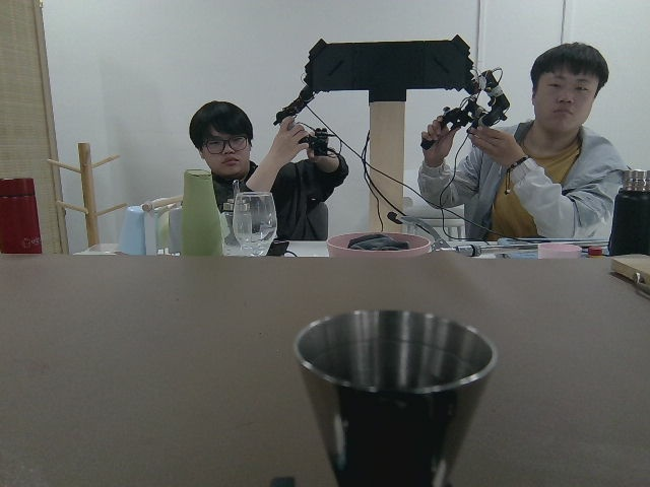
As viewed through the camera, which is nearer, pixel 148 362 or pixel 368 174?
pixel 148 362

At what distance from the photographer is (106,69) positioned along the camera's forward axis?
8.228 ft

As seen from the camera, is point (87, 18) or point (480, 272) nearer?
point (480, 272)

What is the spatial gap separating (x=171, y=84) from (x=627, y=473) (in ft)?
8.743

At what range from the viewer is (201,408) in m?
0.305

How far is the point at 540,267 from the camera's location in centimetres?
65.3

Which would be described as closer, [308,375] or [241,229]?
[308,375]

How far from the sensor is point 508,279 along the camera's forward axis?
59.8 cm

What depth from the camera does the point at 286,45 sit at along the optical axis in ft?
8.083

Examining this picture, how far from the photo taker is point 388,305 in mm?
502

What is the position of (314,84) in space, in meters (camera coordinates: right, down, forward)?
(-0.030, -0.434, 1.268)

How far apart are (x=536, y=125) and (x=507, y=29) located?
4.034ft

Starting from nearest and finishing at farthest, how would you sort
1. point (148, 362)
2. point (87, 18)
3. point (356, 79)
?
point (148, 362) < point (356, 79) < point (87, 18)

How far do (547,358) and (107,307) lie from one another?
16.90 inches

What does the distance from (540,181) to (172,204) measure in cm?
98.1

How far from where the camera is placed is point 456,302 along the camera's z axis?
1.673ft

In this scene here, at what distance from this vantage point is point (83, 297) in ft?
1.772

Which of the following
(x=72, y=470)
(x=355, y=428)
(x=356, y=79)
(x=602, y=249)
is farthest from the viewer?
(x=356, y=79)

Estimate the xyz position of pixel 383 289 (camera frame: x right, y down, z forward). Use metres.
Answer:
(0.069, 0.052, 0.560)

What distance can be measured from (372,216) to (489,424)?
3.442 feet

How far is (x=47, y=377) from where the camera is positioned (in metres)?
0.349

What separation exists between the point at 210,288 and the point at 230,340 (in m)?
0.168

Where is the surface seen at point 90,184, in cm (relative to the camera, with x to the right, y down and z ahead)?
(-53.5, -14.2, 107.7)
